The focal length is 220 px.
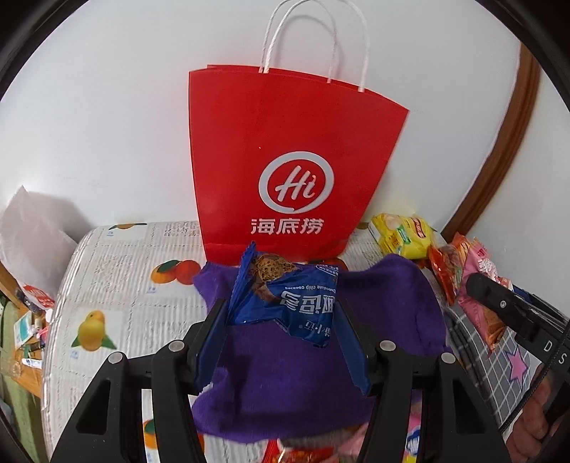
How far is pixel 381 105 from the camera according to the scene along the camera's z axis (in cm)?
17.1

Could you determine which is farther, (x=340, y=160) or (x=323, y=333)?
(x=340, y=160)

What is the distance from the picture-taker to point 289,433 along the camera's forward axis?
157mm

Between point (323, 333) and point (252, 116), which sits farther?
point (252, 116)

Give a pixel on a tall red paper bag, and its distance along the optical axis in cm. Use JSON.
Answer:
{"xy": [285, 156], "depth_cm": 20.6}

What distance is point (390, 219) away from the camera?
0.403 meters

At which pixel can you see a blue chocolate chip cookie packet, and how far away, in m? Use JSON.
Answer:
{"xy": [288, 303], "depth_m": 0.107}

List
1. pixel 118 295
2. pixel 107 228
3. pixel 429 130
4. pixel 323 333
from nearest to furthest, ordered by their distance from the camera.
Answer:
pixel 323 333 < pixel 118 295 < pixel 429 130 < pixel 107 228

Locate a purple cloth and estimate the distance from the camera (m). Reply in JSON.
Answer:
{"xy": [285, 384], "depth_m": 0.221}

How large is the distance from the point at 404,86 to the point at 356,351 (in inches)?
15.32

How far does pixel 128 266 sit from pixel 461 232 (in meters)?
0.859

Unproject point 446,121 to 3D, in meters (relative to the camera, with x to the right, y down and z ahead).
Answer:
(0.337, -0.255, 0.291)

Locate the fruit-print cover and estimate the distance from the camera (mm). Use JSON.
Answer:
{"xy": [118, 285], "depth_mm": 269}

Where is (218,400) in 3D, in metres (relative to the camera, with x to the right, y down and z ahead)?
(-0.060, 0.149, 0.168)

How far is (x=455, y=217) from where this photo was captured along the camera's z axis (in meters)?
0.523

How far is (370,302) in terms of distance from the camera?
313mm

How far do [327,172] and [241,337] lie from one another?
8.62 inches

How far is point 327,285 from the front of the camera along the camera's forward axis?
4.61 inches

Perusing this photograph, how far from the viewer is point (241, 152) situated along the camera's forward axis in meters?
0.195

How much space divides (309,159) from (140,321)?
11.61 inches

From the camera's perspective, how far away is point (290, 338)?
0.263 metres

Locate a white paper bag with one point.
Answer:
(32, 234)
